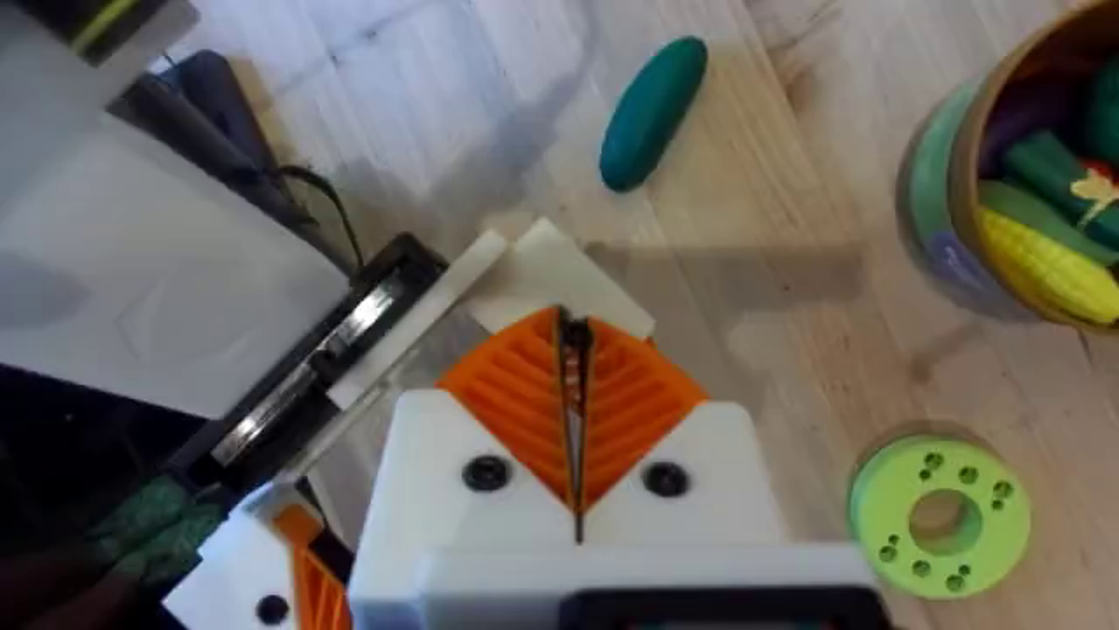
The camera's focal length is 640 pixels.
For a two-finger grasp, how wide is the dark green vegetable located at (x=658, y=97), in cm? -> 3.3
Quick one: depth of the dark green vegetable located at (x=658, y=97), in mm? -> 334
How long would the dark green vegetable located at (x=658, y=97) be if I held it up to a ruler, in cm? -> 8.8
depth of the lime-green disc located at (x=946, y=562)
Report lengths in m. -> 0.347
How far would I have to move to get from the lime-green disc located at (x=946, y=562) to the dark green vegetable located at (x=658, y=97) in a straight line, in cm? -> 29.5
